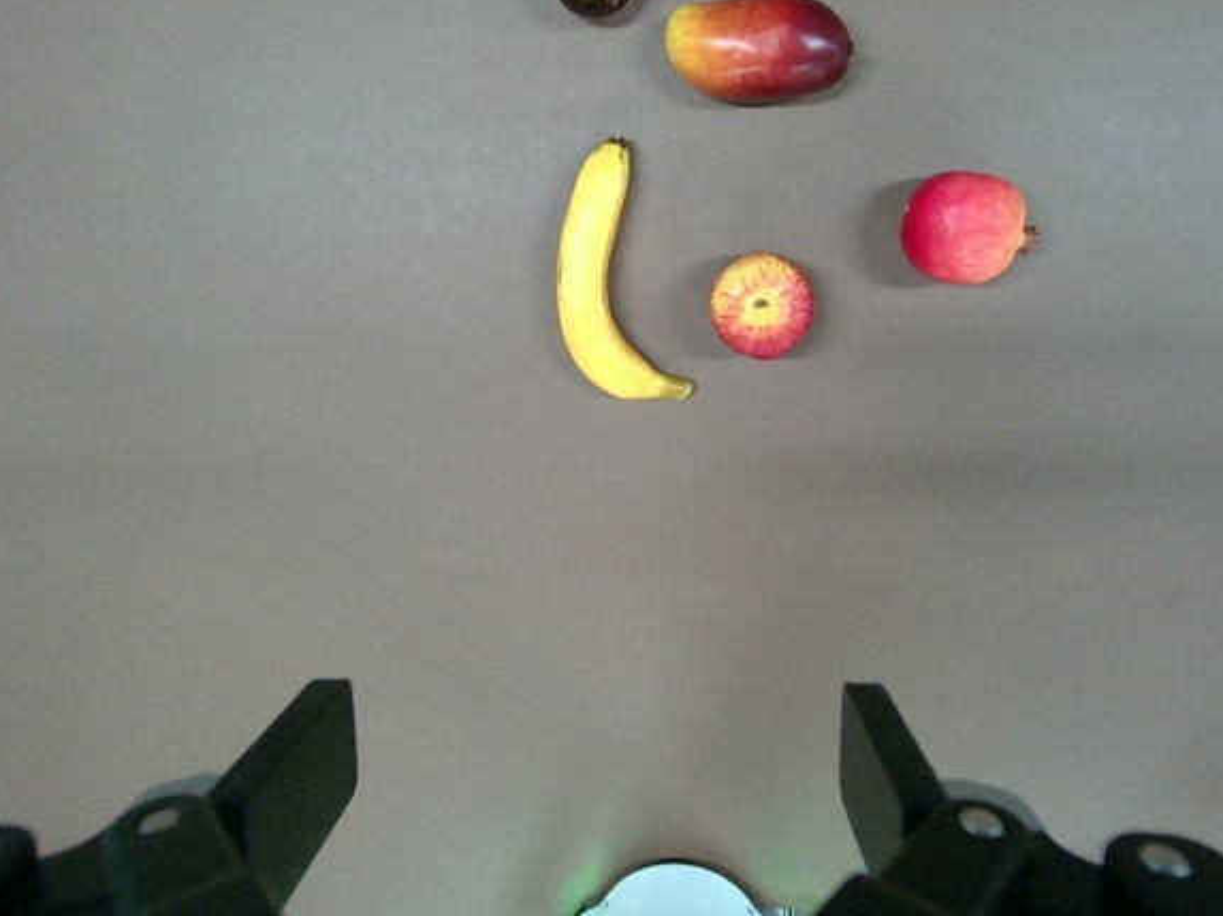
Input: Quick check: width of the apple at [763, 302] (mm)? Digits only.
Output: 69
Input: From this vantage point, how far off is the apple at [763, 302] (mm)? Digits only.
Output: 553
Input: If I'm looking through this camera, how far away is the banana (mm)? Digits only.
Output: 603
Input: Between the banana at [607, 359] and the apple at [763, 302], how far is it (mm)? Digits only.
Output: 123
